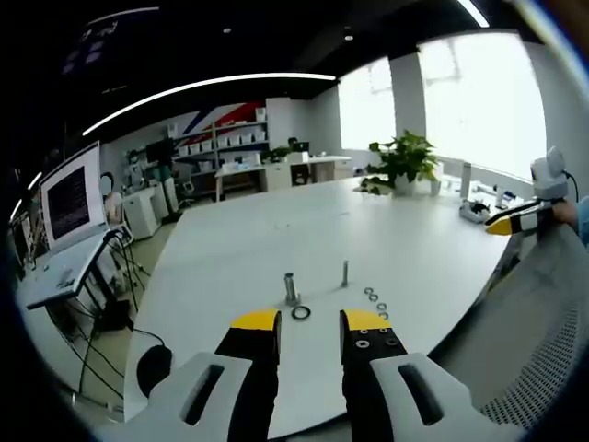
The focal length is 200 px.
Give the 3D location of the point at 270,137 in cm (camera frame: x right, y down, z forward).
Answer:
(-110.7, -249.5, 512.5)

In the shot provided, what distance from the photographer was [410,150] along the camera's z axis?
35.78 inches

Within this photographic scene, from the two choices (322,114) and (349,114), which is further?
(322,114)

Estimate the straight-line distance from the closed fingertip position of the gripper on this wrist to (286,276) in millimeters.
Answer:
212

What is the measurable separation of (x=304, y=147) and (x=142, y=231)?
136.79 inches

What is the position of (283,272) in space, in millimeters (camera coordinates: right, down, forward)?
(-59, 110, 450)

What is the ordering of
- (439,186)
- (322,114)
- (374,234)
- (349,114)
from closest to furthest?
(374,234) → (439,186) → (349,114) → (322,114)

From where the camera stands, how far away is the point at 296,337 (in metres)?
0.279

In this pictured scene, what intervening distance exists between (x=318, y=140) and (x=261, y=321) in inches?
232.69

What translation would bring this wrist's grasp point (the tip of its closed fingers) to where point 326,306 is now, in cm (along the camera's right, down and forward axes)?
(3.5, 9.9, 21.7)

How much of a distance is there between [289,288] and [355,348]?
0.271 meters

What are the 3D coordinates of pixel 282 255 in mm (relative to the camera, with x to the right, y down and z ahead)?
(-72, 81, 520)

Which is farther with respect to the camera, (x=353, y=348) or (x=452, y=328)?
(x=452, y=328)

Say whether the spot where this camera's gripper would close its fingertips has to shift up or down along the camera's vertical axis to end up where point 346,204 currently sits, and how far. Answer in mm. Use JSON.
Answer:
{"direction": "up", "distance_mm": 143}

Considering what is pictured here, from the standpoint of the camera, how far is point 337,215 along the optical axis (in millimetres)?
769

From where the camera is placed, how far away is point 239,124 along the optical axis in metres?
4.654

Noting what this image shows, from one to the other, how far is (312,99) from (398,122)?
3.625 m

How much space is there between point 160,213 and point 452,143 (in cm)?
496.1

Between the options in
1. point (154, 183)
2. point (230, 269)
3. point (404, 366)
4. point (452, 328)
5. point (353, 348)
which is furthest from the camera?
point (154, 183)

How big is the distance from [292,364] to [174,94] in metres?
5.879

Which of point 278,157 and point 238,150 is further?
point 238,150

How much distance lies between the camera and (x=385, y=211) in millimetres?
772

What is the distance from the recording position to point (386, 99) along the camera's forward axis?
9.139ft

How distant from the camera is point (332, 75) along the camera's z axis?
3.849 meters

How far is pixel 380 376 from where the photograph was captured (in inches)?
2.08

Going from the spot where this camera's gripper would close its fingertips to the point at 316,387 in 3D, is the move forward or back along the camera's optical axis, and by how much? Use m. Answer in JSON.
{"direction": "forward", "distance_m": 0.071}

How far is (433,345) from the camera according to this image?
221 millimetres
